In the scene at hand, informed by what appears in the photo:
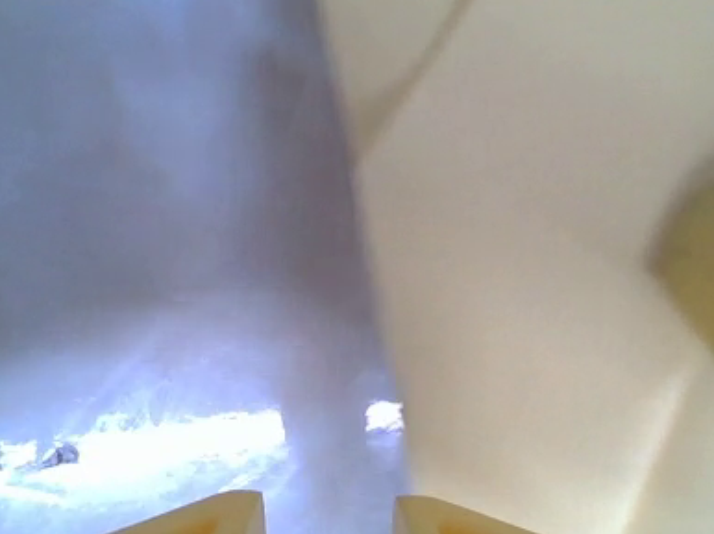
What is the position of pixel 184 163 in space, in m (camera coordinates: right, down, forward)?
(-0.028, -0.017, 0.118)

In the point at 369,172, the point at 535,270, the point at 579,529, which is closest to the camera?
the point at 369,172

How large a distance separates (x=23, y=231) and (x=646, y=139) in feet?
0.400

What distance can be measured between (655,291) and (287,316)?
0.086 m

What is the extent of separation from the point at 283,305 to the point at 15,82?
0.188ft

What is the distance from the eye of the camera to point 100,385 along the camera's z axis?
4.74 inches

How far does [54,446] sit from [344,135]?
0.072 m

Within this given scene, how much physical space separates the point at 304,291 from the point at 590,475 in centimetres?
8.9

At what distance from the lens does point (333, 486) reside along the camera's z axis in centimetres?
14.6

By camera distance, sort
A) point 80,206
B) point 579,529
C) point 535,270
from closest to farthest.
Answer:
point 80,206 < point 535,270 < point 579,529

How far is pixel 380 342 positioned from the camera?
0.466 ft

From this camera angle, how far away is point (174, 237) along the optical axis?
0.393 ft

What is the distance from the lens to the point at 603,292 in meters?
0.161

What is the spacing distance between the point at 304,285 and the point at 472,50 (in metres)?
0.053

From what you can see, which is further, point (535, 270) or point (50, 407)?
point (535, 270)

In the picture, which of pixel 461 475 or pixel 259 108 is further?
pixel 461 475

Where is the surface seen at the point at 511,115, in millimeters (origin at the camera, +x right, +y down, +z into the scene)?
(30, -29, 141)

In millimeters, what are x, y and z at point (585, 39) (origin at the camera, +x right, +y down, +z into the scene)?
(44, -44, 143)

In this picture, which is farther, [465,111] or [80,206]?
[465,111]

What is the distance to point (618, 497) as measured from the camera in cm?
18.0

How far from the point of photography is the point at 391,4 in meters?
0.127

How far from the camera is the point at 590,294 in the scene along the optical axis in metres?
0.160

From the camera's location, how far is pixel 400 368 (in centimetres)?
14.6
